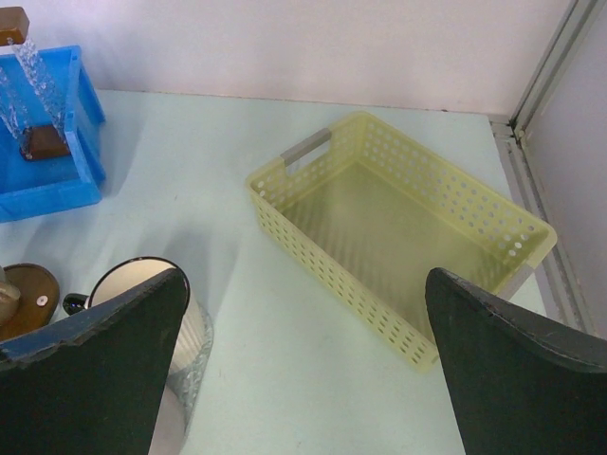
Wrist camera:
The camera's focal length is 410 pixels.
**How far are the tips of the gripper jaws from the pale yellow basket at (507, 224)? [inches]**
15.7 inches

